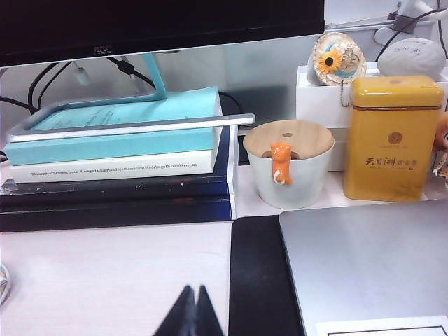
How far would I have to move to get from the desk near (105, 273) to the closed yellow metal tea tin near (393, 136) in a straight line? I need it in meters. 0.328m
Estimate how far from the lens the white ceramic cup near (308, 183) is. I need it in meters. 0.356m
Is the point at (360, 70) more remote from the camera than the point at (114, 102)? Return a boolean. false
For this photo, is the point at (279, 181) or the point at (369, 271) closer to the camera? the point at (369, 271)
